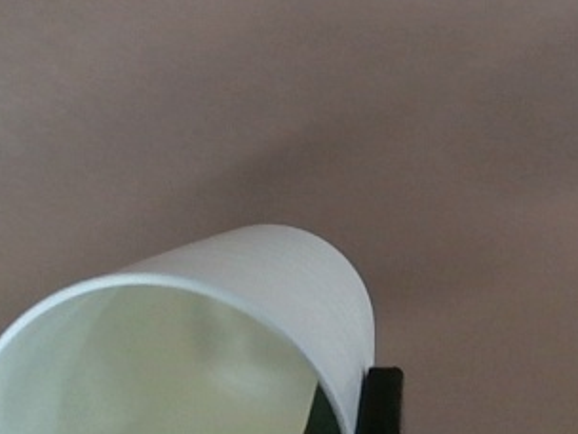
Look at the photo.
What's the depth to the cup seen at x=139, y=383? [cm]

I'd estimate 19.3 centimeters.

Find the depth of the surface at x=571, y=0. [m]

0.267 meters from the camera.

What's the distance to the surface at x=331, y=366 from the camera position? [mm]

Depth: 144 millimeters.

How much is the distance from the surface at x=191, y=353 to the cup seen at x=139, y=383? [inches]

I get 0.8 inches.

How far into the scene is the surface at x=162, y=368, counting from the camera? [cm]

The camera is 20.0 centimeters from the surface at x=162, y=368.

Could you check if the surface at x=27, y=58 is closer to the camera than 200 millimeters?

No

